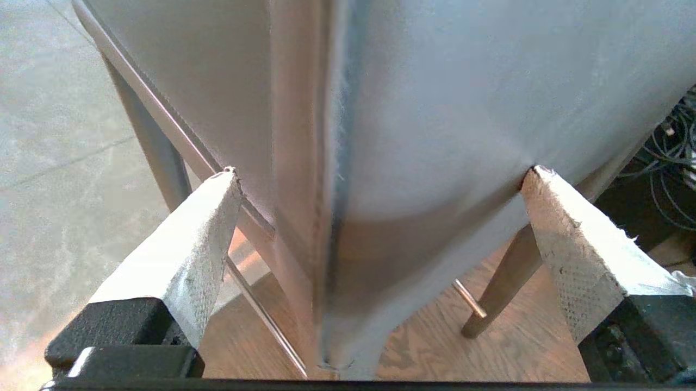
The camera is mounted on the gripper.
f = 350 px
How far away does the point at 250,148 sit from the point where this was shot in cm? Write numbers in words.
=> twenty centimetres
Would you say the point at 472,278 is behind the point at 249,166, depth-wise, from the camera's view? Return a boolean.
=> true
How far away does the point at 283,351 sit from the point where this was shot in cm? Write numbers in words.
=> sixty-seven centimetres
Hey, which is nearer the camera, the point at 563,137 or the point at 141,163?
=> the point at 563,137
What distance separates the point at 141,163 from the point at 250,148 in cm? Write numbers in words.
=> ninety-two centimetres
